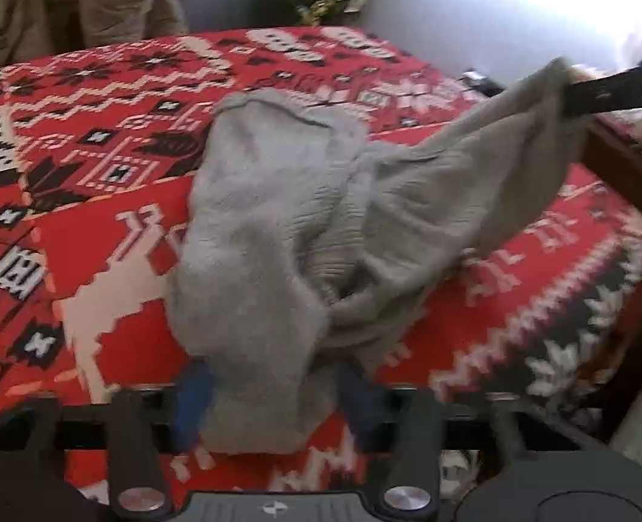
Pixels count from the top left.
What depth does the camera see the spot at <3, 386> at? The spot at <3, 386> sits about 6.2 in away.
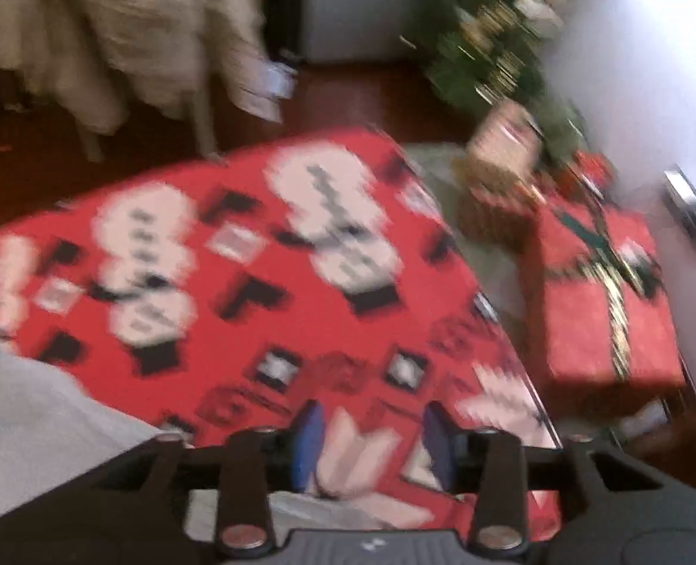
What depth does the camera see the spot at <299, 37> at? The spot at <299, 37> sits about 46.8 in away.
